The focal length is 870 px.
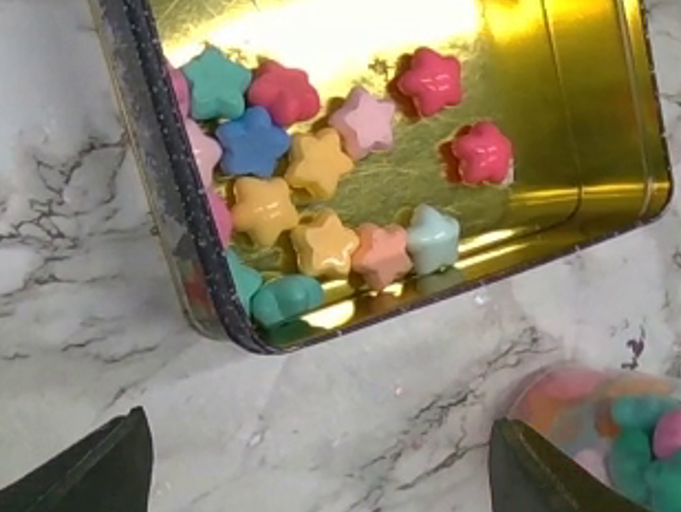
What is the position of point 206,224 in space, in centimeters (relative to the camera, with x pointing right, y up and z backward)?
(-3.6, 0.8, -23.6)

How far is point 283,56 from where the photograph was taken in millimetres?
296

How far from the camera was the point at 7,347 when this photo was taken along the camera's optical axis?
0.263 m

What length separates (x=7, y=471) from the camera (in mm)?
262

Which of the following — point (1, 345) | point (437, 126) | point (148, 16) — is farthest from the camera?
point (437, 126)

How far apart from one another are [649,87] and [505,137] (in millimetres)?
53

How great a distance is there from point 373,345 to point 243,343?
0.082 meters

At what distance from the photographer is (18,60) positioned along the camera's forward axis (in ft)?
0.870

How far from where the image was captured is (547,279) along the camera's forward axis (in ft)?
1.153

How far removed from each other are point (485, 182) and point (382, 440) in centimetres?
10.4

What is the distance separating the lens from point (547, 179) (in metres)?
0.342

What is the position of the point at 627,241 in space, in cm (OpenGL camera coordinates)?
(12.3, 0.6, -37.0)

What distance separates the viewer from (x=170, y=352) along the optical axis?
0.284 m

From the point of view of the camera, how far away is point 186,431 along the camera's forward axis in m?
0.286

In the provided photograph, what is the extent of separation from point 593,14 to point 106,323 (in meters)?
0.201

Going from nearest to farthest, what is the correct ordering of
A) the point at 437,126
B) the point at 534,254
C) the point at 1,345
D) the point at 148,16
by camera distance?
the point at 148,16 < the point at 1,345 < the point at 534,254 < the point at 437,126

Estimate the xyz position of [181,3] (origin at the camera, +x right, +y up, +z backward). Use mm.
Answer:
(-50, 79, -282)

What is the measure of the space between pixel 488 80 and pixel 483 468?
0.151m

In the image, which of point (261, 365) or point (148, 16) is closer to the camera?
point (148, 16)

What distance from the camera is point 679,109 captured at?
383 millimetres

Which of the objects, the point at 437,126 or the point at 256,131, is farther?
the point at 437,126

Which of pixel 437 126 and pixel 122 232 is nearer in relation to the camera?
pixel 122 232

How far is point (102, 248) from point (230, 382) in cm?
6.2
